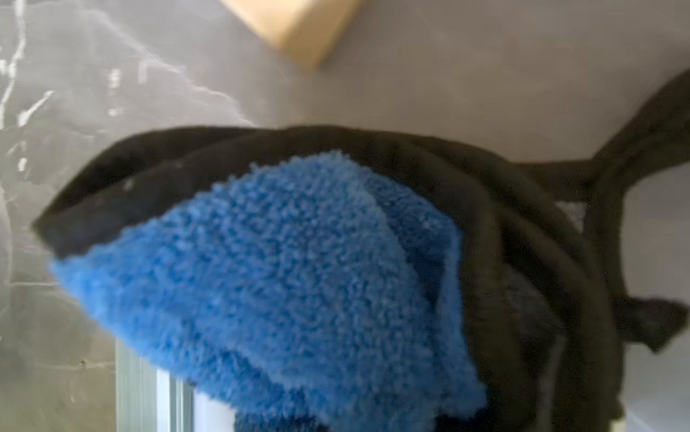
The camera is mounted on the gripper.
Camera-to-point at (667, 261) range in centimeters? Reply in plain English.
By my estimate, the point at (667, 261) is 8.9cm from the camera.
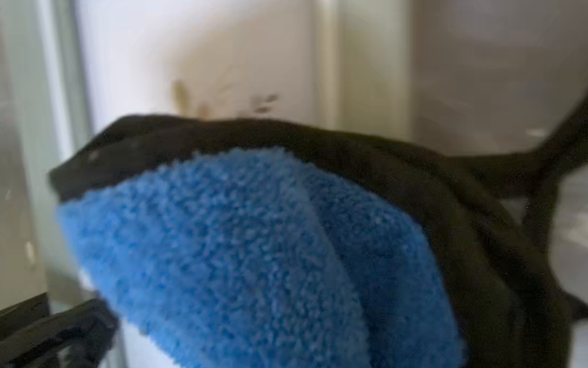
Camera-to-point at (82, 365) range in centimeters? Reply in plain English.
By my estimate, the point at (82, 365) is 14.8cm from the camera.
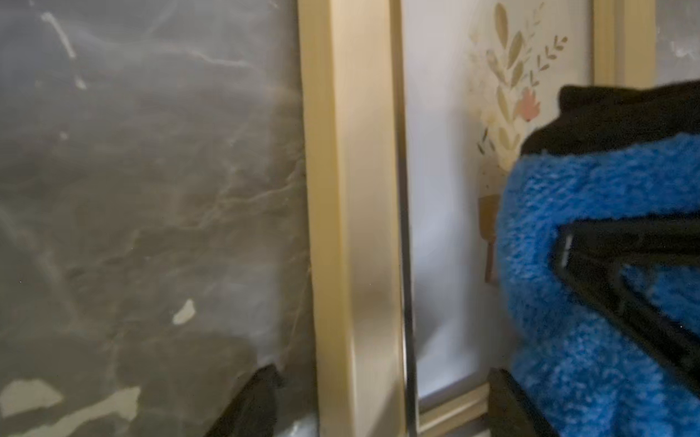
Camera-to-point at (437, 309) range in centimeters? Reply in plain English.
By my estimate, the point at (437, 309) is 12.5cm from the camera.
